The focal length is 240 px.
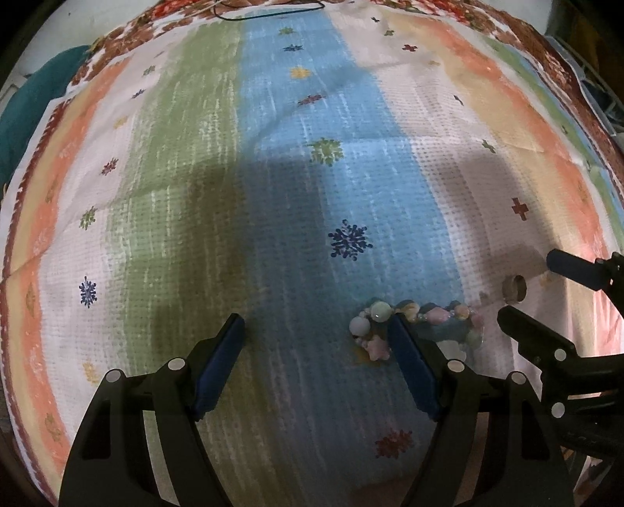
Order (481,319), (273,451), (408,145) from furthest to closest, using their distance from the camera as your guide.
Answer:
(408,145) > (481,319) > (273,451)

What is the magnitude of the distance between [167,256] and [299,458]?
0.436 feet

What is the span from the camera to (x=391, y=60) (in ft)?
0.585

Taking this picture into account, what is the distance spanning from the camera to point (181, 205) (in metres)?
0.130

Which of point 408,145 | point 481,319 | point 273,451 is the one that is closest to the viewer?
point 273,451

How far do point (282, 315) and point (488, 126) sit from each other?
23.5 cm

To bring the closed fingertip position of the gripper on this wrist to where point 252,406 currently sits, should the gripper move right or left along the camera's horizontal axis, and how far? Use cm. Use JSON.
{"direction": "left", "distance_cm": 3.1}

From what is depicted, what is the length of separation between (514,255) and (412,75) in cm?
18.4

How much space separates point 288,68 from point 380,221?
17.2 centimetres

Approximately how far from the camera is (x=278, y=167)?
0.137m

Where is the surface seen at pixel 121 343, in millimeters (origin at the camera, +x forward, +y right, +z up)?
(103, -119, -53)

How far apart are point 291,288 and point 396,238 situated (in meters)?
0.062

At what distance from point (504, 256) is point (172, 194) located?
0.722 ft

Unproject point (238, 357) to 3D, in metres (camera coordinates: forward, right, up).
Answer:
(0.107, -0.039, -0.050)

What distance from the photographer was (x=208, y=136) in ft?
0.481

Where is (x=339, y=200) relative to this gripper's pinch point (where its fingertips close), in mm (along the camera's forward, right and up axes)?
(1, 13, 66)

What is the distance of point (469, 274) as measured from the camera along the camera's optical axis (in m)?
0.119

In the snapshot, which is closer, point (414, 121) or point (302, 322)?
point (302, 322)

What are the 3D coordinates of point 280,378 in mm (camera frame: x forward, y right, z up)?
(105, -17, -59)

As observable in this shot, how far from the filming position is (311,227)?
12.7 cm

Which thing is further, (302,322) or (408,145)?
(408,145)

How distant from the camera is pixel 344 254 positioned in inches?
4.85

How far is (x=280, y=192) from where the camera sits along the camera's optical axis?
13.3 centimetres

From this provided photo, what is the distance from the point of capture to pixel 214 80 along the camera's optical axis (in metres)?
0.168

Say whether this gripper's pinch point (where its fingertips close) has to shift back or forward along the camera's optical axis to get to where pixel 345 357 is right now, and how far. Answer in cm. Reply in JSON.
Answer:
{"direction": "back", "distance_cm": 2.2}

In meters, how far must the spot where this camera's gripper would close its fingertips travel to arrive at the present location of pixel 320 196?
0.069

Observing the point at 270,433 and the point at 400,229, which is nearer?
the point at 270,433
